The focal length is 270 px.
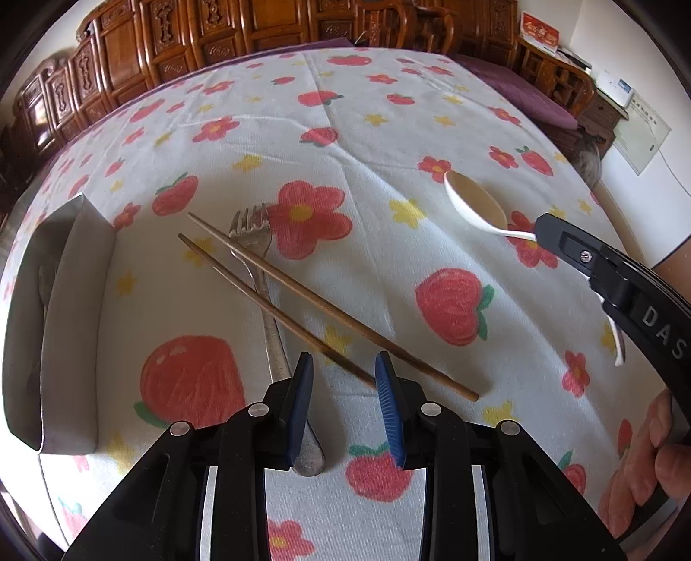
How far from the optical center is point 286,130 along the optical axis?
22.2 cm

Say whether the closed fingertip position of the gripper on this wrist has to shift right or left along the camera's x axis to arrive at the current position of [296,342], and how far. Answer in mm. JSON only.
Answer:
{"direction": "left", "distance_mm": 26}

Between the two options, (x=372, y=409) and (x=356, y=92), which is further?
(x=356, y=92)

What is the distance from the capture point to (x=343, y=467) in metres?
0.114

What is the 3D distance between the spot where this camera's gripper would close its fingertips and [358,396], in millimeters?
20

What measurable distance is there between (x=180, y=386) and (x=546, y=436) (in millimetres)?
229

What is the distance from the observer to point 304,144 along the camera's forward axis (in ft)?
0.692

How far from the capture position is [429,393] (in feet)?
0.427

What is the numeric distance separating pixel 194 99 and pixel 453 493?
1.634 ft

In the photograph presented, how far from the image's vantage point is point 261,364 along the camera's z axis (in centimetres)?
13.6

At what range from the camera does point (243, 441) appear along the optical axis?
6.2 cm

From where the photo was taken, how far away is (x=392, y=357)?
138 mm

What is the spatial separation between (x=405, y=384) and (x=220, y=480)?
0.070 m

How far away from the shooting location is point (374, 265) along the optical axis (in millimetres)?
160

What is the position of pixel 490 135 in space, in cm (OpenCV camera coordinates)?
(16.9, -18.4, 23.5)

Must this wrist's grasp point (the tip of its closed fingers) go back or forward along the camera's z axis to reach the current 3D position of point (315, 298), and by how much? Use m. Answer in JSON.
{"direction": "forward", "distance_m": 0.018}

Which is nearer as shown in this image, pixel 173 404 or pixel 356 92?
pixel 173 404

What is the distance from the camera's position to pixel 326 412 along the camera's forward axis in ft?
0.414

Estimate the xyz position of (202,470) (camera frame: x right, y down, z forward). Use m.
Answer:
(-0.043, 0.054, 0.059)

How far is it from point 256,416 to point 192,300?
0.109m

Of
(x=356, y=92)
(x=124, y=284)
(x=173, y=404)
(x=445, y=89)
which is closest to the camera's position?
(x=173, y=404)

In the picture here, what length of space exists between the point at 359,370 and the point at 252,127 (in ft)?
0.843

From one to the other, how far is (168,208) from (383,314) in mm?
197

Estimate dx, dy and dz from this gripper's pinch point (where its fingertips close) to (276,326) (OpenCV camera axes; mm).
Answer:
(-38, -16, 14)

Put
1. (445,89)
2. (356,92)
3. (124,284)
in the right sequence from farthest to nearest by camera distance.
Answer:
(445,89), (356,92), (124,284)

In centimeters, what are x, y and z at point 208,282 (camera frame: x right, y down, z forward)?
(-8.7, -0.7, 15.5)
